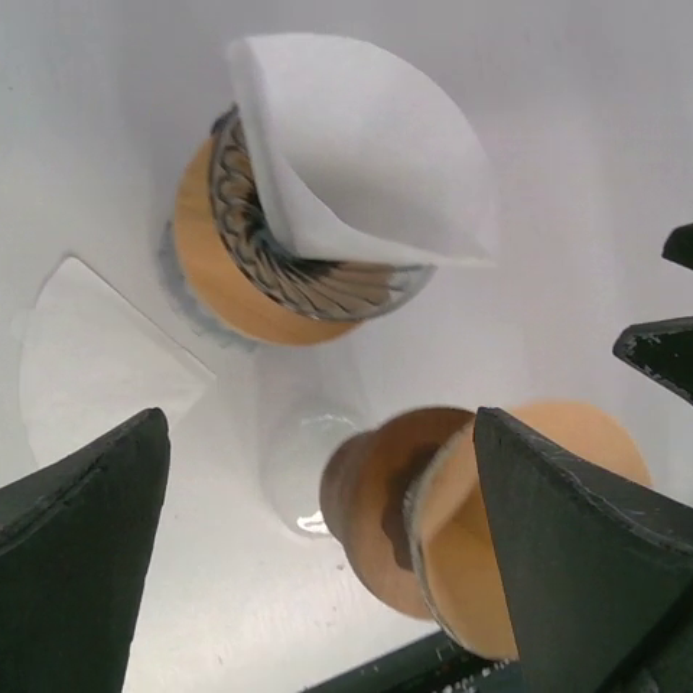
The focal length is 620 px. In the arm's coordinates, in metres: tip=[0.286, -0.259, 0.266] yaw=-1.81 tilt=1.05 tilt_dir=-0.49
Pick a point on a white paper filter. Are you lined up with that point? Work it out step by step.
White paper filter: pixel (373, 173)
Spot straight below the gripper: (162, 421)
Gap right in the picture ≈ 0.067 m
Gap up in the picture ≈ 0.112 m
Picture right, in the arm's axes = (cos(yaw), sin(yaw)) = (cos(-1.81), sin(-1.81)) = (-0.237, -0.972)
Picture up, in the arm's axes = (-sin(yaw), cos(yaw)) = (0.972, -0.237)
Move = gap right × picture right + gap up × picture up = 0.067 × (-0.237, -0.972) + 0.112 × (0.972, -0.237) = (0.093, -0.092) m
New position = tip + move = (0.286, -0.259) + (0.093, -0.092) = (0.379, -0.351) m
Length of the move = √(0.093² + (-0.092)²) = 0.131 m
Lined up (within 0.02 m)? 0.131 ≥ 0.02, so no
